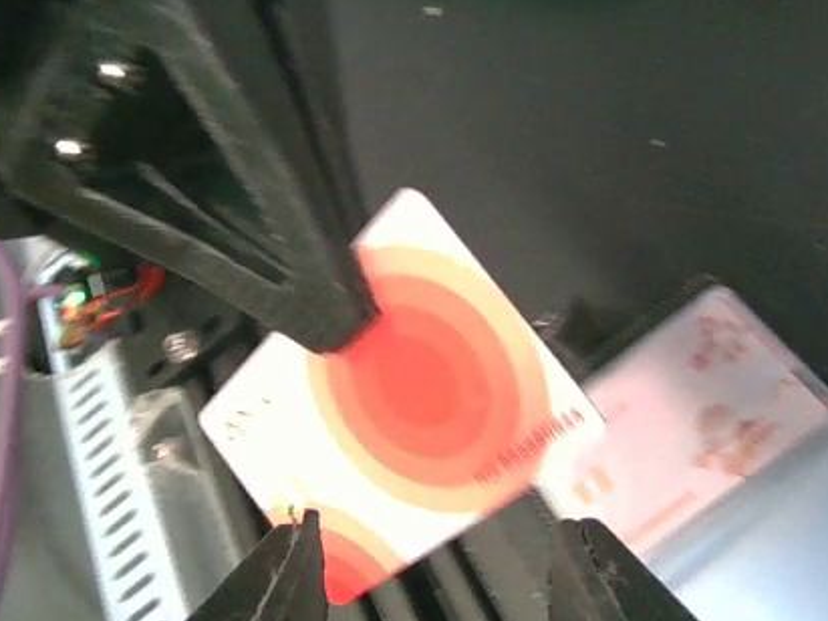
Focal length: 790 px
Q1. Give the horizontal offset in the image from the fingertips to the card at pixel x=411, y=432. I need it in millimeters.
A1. left: 4 millimetres

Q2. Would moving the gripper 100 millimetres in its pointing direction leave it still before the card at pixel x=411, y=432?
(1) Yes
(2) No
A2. 2

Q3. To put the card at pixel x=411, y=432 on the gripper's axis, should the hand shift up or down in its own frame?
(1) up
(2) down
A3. 2

